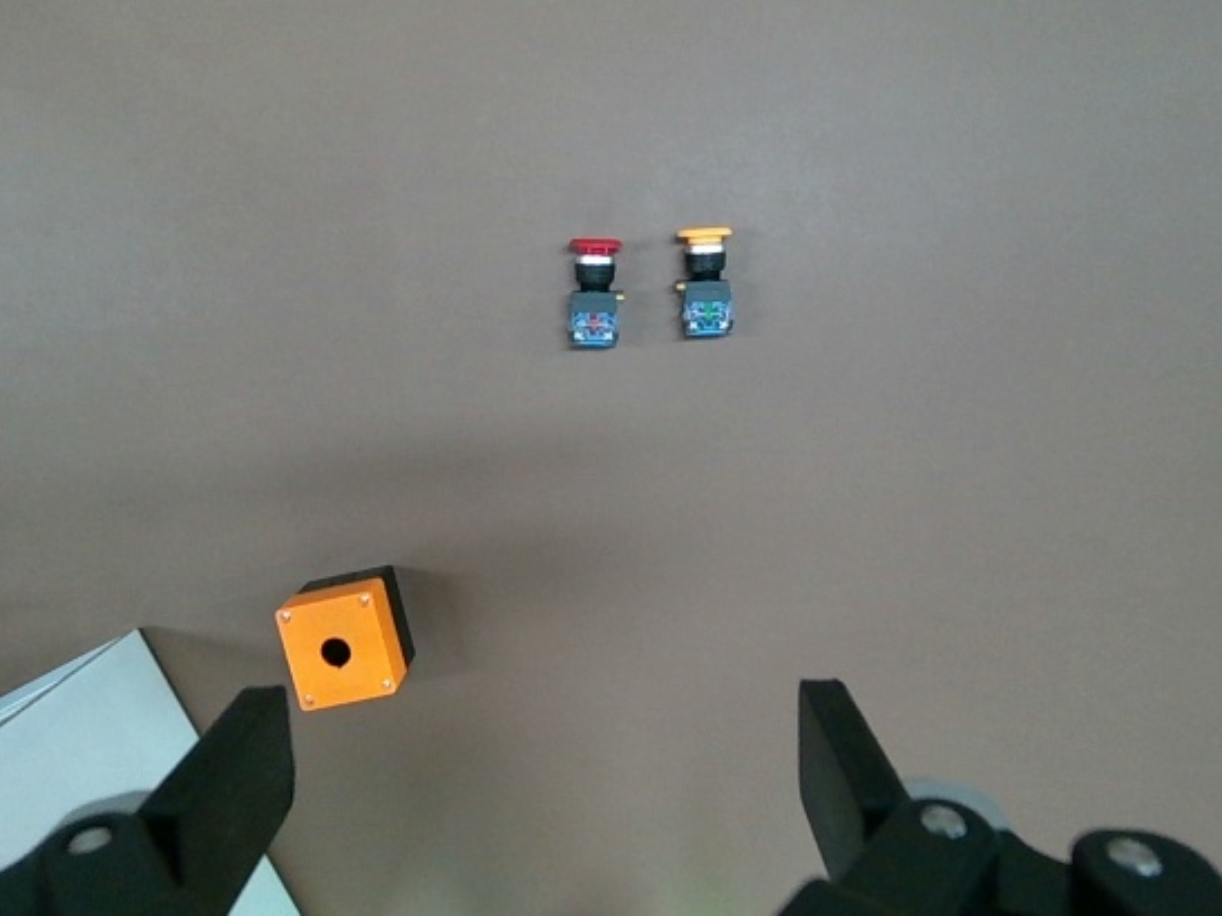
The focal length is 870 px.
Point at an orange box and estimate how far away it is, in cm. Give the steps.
Position in the image: (345, 635)
Opposite edges: (286, 654), (408, 624)
Span in the image = sqrt((408 - 286)^2 + (654 - 624)^2) = 126 px
Physical span ≈ 8.8 cm
Distance = focal length * physical span / span in the image = 870 * 8.8 / 126 = 60.8 cm
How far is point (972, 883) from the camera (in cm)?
9.4
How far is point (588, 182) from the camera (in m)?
0.636
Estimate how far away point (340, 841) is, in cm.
69.6
